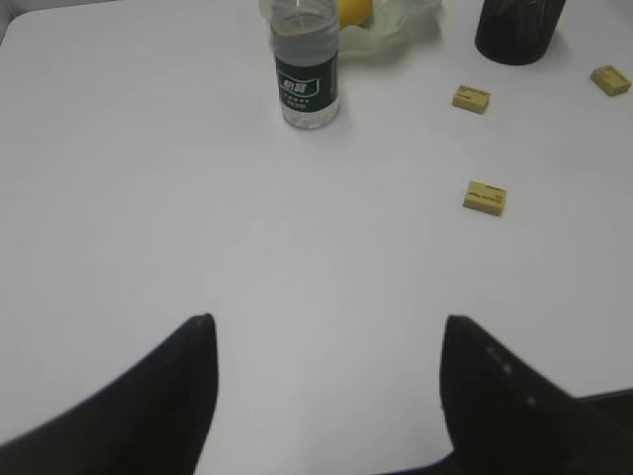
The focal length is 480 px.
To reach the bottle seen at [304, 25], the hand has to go left.
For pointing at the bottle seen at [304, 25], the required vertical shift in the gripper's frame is up.
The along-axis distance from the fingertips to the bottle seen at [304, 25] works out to 33cm.
